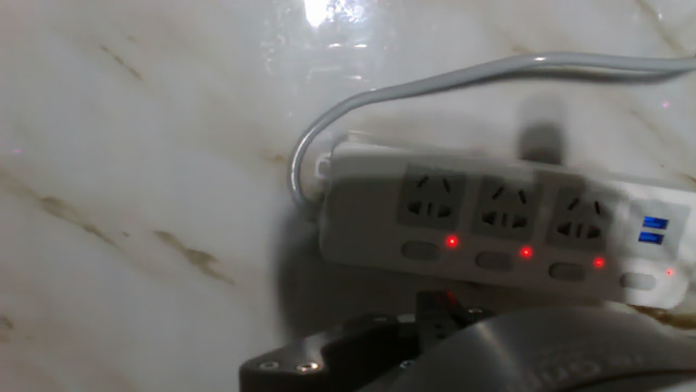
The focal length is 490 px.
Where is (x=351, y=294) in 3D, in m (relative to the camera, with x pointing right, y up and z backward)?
(-0.002, -0.062, -0.315)

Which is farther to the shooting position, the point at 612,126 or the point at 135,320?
the point at 135,320

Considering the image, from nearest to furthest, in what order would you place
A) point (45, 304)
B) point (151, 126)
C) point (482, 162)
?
point (482, 162)
point (151, 126)
point (45, 304)

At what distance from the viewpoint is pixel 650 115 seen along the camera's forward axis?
11.48 inches

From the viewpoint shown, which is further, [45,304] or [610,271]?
[45,304]

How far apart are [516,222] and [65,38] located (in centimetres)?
27.1

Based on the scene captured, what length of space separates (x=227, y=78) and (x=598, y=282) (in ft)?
0.792

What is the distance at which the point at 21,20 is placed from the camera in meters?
0.272

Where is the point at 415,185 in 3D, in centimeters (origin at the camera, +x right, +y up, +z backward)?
(3.3, 0.7, -26.7)

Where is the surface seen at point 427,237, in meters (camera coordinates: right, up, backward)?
(0.041, -0.022, -0.274)

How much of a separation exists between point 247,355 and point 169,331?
0.172 ft

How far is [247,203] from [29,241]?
0.445 feet

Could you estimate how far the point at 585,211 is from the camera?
0.272m

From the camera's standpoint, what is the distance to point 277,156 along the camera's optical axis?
0.293m

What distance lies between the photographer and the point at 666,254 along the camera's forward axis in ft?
0.917

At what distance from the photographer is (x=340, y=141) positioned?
271 millimetres

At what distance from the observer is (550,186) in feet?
0.880

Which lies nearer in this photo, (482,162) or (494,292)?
(482,162)

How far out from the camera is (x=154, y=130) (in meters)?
0.288

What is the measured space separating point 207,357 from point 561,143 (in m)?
0.261

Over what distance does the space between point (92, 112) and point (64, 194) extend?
53 millimetres

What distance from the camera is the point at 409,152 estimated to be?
26.4 cm

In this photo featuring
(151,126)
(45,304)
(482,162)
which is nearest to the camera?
(482,162)
